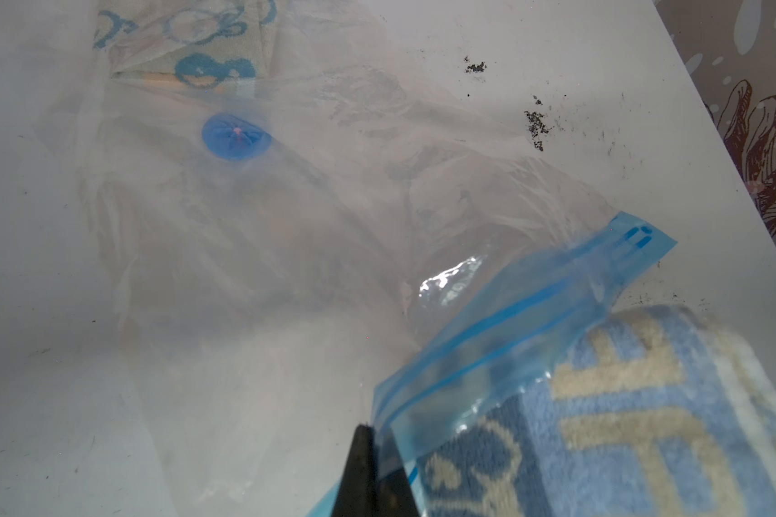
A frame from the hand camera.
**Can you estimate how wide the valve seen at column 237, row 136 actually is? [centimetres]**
Maybe 4 centimetres.

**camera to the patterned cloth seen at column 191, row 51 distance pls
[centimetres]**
I'd say 28 centimetres.

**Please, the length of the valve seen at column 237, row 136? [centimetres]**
Probably 5 centimetres.

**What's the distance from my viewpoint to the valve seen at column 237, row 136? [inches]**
10 inches from the camera.

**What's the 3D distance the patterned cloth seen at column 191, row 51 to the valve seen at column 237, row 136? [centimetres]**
Somewhere around 9 centimetres.

